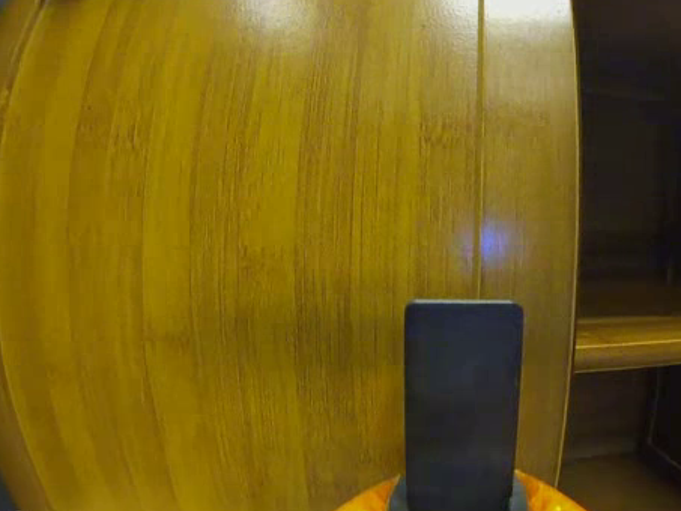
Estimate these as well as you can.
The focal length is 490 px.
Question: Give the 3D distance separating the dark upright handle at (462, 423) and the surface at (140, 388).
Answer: ~13.9 cm

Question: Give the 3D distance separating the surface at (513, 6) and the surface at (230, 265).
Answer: ~14.9 cm

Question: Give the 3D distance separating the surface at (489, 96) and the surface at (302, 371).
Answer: ~13.1 cm

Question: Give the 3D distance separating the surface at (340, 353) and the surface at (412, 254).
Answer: ~4.9 cm

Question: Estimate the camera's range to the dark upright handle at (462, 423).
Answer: ~11.4 cm

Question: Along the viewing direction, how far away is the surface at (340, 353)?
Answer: ~17.4 cm

